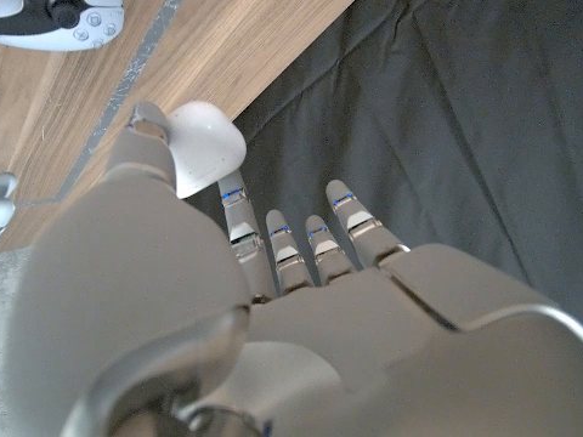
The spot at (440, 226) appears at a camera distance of 47.9 cm.
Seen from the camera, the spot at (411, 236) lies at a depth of 49.9 cm.
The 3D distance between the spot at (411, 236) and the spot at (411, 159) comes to 12.3 cm.
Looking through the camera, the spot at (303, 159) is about 54.0 cm away.
